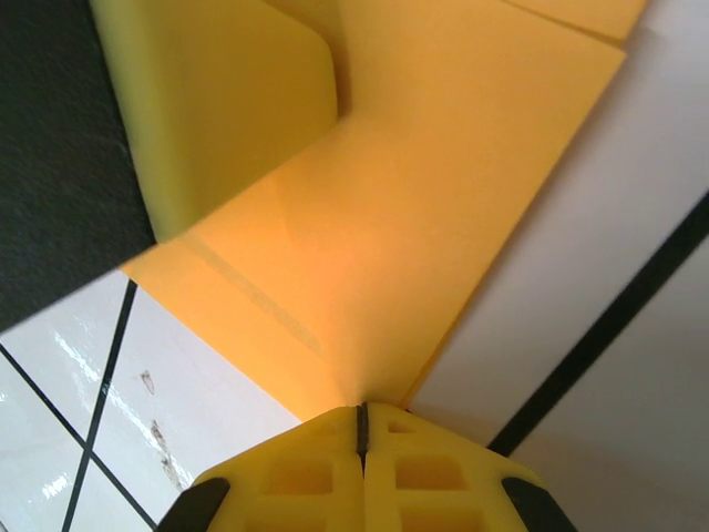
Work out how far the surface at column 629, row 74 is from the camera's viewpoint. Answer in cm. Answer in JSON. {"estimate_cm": 6.2}
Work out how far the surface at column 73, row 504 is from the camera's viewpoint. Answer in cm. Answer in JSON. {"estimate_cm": 17.0}
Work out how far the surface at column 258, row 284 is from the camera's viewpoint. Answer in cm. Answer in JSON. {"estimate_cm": 10.3}
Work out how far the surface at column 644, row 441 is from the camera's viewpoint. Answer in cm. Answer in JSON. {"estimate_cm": 7.1}
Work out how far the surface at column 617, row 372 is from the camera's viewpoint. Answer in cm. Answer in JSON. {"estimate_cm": 7.1}
